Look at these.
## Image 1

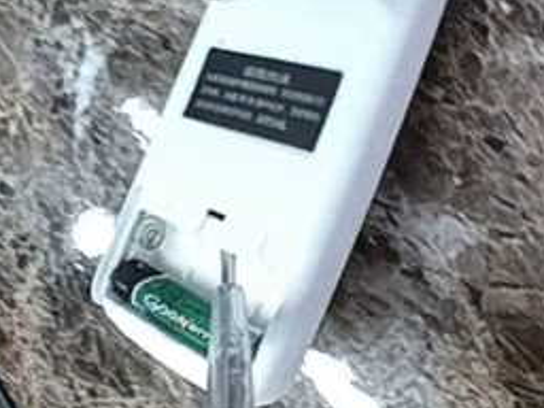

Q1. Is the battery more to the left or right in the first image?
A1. left

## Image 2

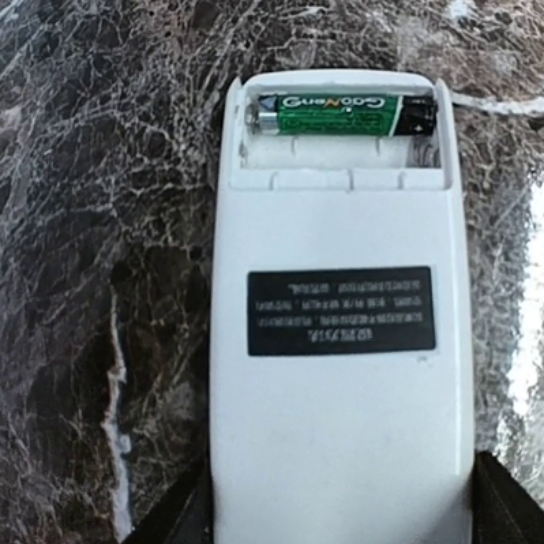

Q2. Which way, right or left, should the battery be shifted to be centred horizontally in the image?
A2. left

